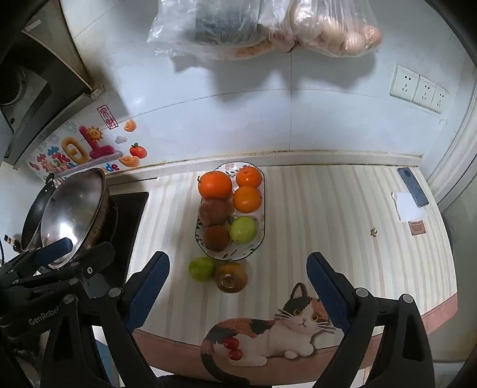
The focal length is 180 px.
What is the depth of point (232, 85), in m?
0.33
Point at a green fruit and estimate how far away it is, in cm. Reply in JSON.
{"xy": [202, 269], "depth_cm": 34.6}
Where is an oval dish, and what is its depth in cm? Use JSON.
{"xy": [260, 239], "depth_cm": 38.5}
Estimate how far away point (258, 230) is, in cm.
40.6
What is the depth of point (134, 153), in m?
0.50
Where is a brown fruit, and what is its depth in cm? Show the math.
Position in the image: (231, 277)
Edges: (214, 280), (247, 275)
Span in the image = √((247 − 214)² + (280 − 275)²) = 33 px
Physical span ≈ 6.3 cm
Distance = focal length × physical span / span in the image = 180 × 6.3 / 33 = 34.4 cm
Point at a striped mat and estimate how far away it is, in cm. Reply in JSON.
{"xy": [343, 209], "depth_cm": 41.4}
